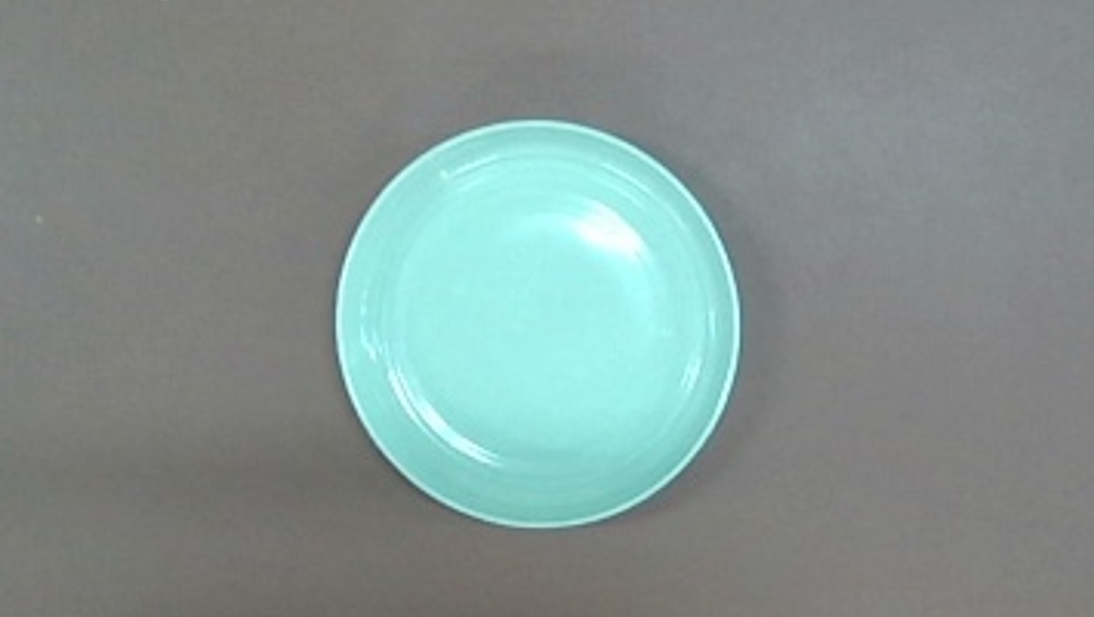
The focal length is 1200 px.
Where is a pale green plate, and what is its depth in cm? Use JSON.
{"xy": [540, 328], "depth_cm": 60.5}
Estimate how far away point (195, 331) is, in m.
0.611
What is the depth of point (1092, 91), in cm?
58.3
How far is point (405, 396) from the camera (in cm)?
60.5
